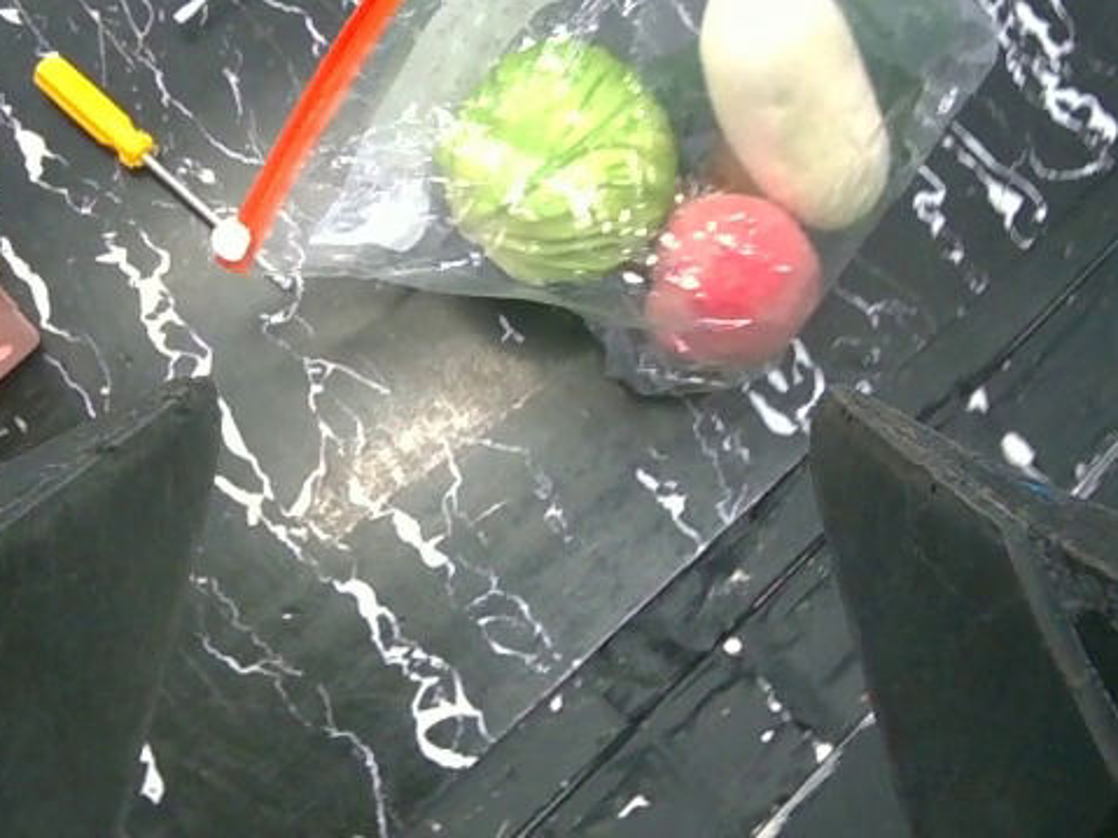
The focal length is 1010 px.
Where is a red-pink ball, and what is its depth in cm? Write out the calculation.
Location: (731, 299)
Endpoints: (652, 278), (820, 278)
Apparent span = 820 - 652 = 168 px
Physical span ≈ 7.2 cm
Depth = focal length × physical span / apparent span = 1010 × 7.2 / 168 = 43.3 cm
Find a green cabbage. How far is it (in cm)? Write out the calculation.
Location: (554, 155)
Endpoints: (486, 255), (637, 78)
Apparent span = √((637 - 486)² + (255 - 78)²) = 233 px
Physical span ≈ 9.6 cm
Depth = focal length × physical span / apparent span = 1010 × 9.6 / 233 = 41.6 cm
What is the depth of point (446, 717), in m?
0.410
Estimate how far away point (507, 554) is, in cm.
43.5
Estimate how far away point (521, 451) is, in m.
0.452
